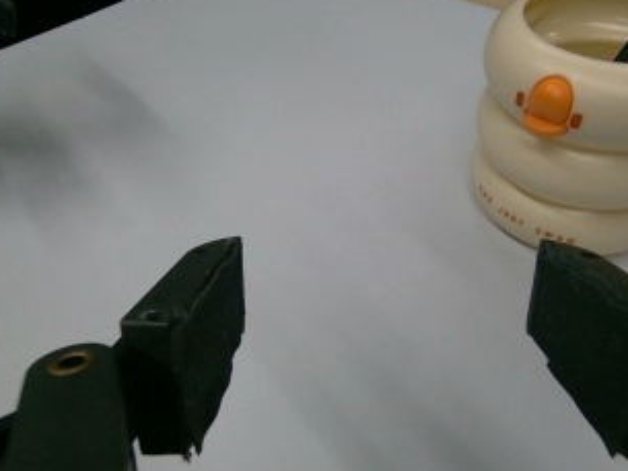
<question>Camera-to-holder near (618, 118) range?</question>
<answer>roughly 14.8 centimeters</answer>
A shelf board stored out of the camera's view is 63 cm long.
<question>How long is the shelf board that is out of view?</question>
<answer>63 cm long</answer>
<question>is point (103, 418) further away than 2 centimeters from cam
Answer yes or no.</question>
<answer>yes</answer>
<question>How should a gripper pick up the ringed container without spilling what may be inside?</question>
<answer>Grip it gently around its rounded sides and keep it upright.</answer>
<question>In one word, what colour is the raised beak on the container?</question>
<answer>Orange</answer>
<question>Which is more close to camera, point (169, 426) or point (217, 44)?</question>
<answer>point (169, 426)</answer>
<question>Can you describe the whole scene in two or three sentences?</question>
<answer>Two dark gripper fingers reach in over a pale, mostly empty surface. At the upper right stands a ringed, rounded container with a little beak-like face, partly cut off by the edge of the photo. Soft shadows fall across the surface.</answer>
